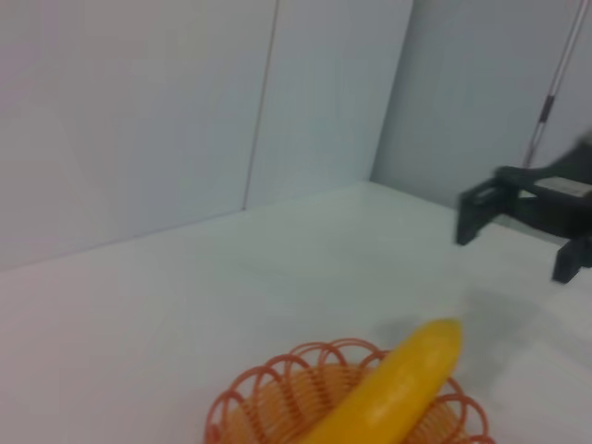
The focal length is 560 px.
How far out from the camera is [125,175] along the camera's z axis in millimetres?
535

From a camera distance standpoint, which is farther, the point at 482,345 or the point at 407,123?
the point at 407,123

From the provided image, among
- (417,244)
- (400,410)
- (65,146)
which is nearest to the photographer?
(400,410)

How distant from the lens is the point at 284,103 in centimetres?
71.3

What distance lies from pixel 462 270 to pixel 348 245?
13.8 centimetres

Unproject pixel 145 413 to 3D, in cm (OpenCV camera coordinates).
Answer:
(-8.6, 11.4, 34.1)

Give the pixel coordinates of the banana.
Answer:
(388, 389)

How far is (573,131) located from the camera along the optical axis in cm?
87.5

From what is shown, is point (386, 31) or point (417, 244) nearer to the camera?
point (417, 244)

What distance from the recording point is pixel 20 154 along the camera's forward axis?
0.44 metres

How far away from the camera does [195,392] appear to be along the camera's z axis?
0.37 metres

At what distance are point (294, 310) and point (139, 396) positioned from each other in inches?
7.00

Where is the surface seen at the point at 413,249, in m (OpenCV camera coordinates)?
(0.156, 0.031, 0.715)

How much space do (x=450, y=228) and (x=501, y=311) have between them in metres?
0.27

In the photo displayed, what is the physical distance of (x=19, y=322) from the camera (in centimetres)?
40.5

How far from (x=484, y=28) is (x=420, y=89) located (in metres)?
0.14

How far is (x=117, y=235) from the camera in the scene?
1.825ft

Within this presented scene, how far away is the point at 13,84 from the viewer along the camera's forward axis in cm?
41.4

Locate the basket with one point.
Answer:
(278, 407)
